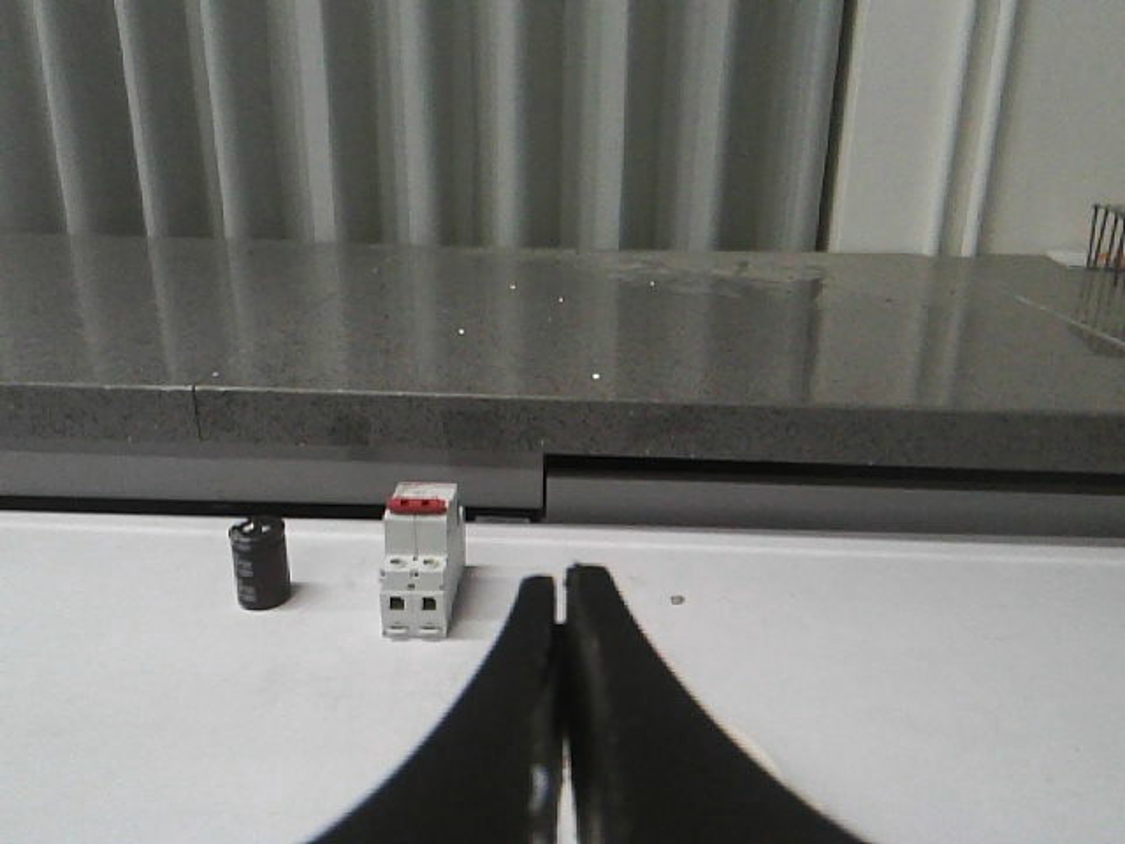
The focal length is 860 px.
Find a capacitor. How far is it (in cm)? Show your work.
Position in the image: (255, 537)
Edges: (254, 515), (265, 608)
Size in the image = sqrt((265 - 254)^2 + (608 - 515)^2) = 94 px
Actual size: about 5.3 cm
Depth = focal length * actual size / size in the image = 860 * 5.3 / 94 = 48.5 cm
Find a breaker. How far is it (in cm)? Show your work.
Position in the image: (424, 519)
Edges: (421, 482), (421, 637)
Size in the image = 637 - 482 = 155 px
Actual size: about 8.5 cm
Depth = focal length * actual size / size in the image = 860 * 8.5 / 155 = 47.2 cm
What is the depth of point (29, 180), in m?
1.161
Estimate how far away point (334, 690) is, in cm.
43.2
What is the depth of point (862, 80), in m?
1.055
